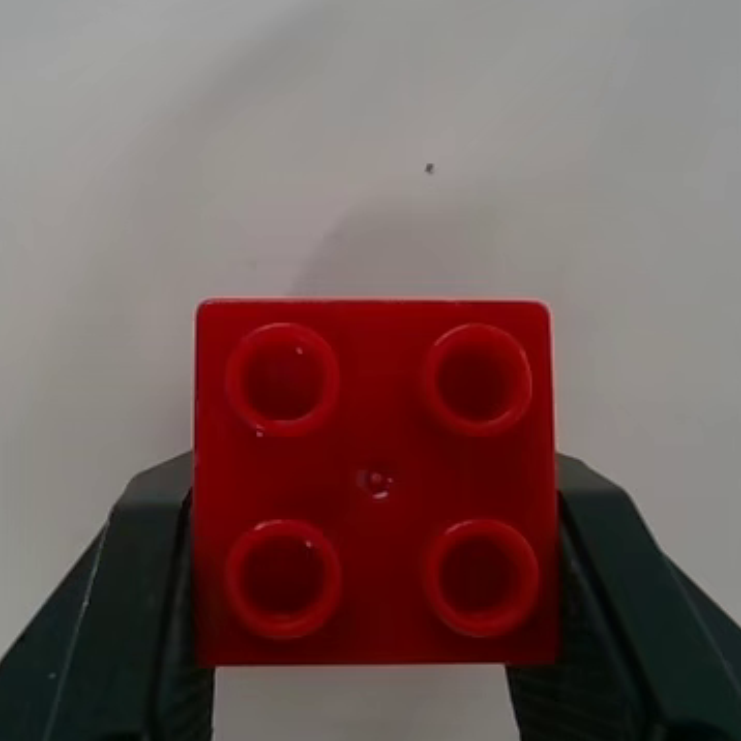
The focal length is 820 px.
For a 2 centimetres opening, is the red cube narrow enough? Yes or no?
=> no
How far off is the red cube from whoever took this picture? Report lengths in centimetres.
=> 7.3
